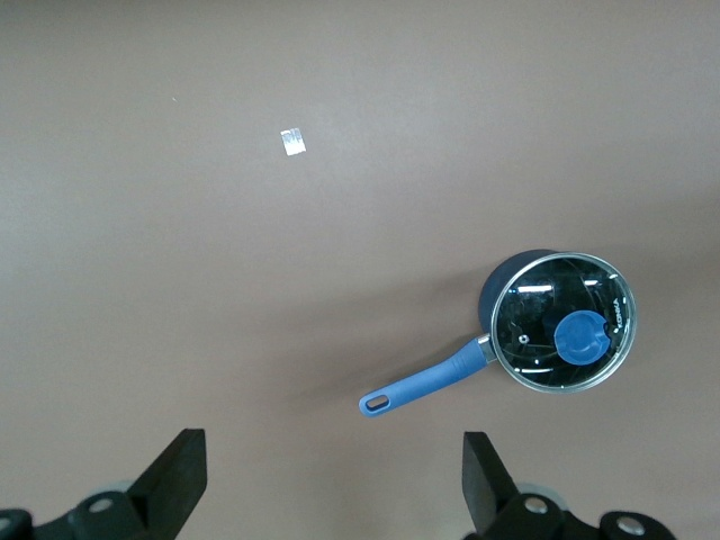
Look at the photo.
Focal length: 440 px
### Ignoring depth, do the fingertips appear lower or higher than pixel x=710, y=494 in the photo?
In the photo, the fingertips appear higher than pixel x=710, y=494.

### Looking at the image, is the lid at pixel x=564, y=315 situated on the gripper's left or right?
Hmm, right.

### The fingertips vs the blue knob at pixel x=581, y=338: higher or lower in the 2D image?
The fingertips are lower in the 2D image.

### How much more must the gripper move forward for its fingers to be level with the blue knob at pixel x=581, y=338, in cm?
29.6 centimeters ahead.

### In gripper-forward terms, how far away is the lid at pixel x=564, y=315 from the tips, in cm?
32.6 centimeters more.

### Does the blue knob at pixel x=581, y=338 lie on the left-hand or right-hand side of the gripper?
Easy: right.

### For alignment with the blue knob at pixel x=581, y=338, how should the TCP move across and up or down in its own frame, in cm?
You'd move 24.1 centimeters to the right and 3.1 centimeters down.

